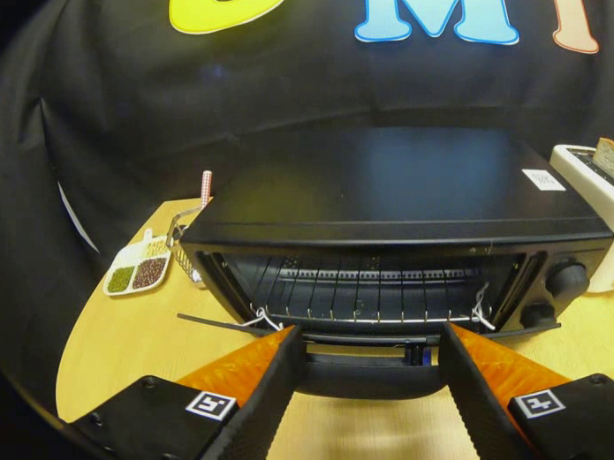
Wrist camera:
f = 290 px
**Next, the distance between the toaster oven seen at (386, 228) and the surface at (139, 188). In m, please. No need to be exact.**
approximately 0.70 meters

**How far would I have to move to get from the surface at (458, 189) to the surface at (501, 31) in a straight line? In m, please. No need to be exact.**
approximately 0.52 meters

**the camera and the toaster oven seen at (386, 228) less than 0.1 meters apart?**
no

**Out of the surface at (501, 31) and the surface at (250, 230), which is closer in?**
the surface at (250, 230)

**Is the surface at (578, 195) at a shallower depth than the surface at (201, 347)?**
yes

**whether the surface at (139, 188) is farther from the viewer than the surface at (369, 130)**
yes

